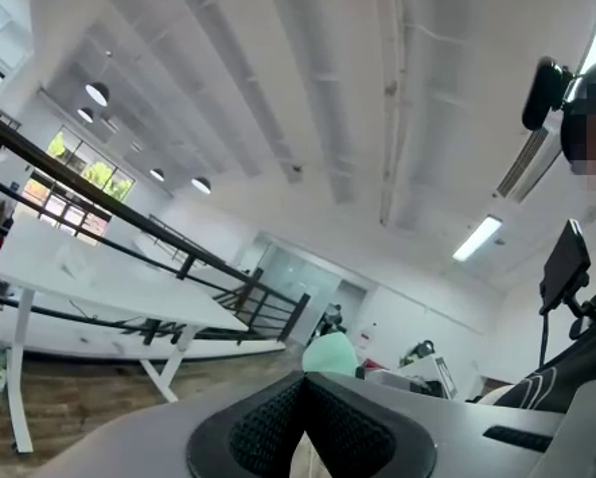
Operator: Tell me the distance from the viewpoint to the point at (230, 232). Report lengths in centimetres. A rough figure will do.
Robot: 567cm
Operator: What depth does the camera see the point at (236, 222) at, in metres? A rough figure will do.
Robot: 5.76m
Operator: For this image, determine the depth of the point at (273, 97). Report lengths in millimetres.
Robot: 3391mm
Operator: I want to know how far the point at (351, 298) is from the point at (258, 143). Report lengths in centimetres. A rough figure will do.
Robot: 477cm
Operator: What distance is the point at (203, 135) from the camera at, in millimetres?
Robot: 5051mm
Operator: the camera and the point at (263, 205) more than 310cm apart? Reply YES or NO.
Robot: YES
